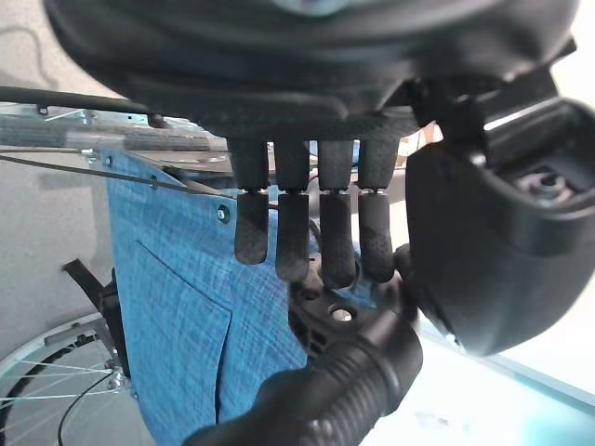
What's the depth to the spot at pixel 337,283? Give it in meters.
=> 0.112 m
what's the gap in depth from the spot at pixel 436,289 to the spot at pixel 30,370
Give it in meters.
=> 0.624 m
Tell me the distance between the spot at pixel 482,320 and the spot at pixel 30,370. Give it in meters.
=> 1.038 m
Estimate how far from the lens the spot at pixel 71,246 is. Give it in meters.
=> 0.711 m
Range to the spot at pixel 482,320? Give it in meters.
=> 0.070 m
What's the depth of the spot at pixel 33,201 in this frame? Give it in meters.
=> 0.631 m
